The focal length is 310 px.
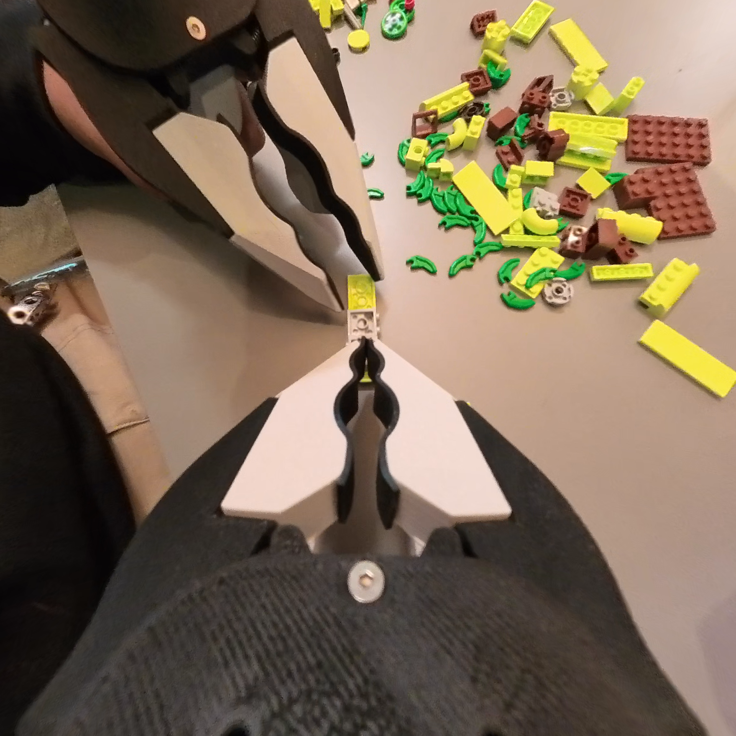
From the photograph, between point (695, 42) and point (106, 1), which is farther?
point (695, 42)

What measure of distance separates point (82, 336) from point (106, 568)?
149 millimetres

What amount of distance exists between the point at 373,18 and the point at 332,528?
354mm

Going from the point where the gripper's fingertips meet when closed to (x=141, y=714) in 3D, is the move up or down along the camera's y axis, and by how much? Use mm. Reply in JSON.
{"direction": "down", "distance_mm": 57}

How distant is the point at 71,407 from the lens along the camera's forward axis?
0.17 meters

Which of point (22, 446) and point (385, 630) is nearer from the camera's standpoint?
point (385, 630)

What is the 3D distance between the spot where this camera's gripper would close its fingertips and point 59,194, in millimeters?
244

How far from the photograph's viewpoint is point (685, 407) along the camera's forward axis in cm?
16.5

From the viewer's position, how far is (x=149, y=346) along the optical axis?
187 mm

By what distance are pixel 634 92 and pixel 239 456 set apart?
0.30 meters

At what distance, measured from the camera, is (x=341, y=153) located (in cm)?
14.0

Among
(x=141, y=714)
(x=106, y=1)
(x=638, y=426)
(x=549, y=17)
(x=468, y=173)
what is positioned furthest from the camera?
(x=549, y=17)

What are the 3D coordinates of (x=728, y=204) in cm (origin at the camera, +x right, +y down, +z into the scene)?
(21.9, -9.9, 18.8)

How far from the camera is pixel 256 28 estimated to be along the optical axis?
119mm

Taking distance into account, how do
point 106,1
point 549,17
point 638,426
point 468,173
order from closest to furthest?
point 106,1
point 638,426
point 468,173
point 549,17

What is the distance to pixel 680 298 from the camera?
0.581 ft

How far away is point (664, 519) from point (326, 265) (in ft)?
0.74

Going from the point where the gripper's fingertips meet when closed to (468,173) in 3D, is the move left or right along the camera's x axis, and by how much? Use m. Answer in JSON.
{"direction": "right", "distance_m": 0.063}

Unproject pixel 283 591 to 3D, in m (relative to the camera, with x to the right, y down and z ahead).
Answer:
(-0.013, 0.035, 0.049)

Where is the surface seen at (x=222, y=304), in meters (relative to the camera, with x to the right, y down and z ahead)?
(-0.090, -0.039, 0.190)

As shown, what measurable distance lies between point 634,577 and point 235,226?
9.70 inches

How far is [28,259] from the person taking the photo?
95.7 centimetres

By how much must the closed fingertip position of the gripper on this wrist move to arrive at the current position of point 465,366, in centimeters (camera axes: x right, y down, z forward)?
(5.6, 1.3, 2.3)

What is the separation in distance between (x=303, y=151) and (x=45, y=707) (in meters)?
0.17

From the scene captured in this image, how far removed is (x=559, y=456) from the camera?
0.16 m

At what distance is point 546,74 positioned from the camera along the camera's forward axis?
0.21 meters
